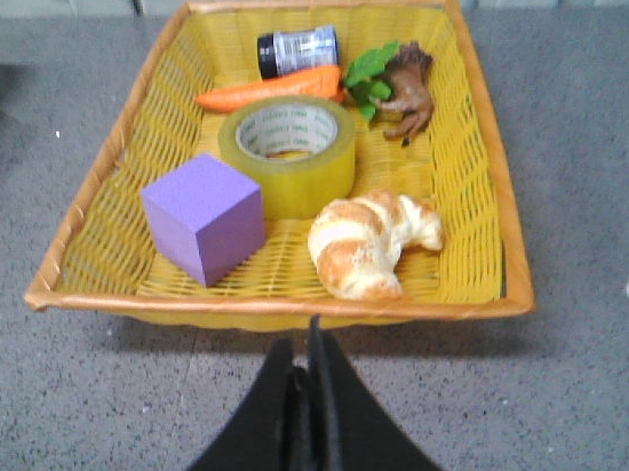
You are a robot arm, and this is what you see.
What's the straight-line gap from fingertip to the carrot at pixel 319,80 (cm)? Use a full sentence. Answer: The Euclidean distance from the gripper fingertips to the carrot at pixel 319,80 is 43.3cm.
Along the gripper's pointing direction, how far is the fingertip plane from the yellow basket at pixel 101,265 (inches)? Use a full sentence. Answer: The forward offset of the yellow basket at pixel 101,265 from the gripper's fingertips along the tool axis is 9.5in.
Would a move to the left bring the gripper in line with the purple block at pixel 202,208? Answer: yes
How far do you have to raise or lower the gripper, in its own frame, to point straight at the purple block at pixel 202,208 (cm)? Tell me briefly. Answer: Move 4.5cm down.
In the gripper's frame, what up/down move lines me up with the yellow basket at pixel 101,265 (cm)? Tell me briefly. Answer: Go 8.3cm down.
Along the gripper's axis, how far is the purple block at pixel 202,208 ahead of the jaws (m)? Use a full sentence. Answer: The gripper's remaining advance to be level with the purple block at pixel 202,208 is 0.246m.
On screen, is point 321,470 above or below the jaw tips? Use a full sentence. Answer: Point 321,470 appears below the jaw tips in the image.
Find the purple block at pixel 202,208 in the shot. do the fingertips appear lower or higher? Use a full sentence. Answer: The fingertips are lower in the shot.
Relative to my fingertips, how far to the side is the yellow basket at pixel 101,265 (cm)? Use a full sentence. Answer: To be in line with the yellow basket at pixel 101,265, the fingertips should slide 13.2cm left.
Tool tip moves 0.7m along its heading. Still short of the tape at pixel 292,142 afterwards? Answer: no
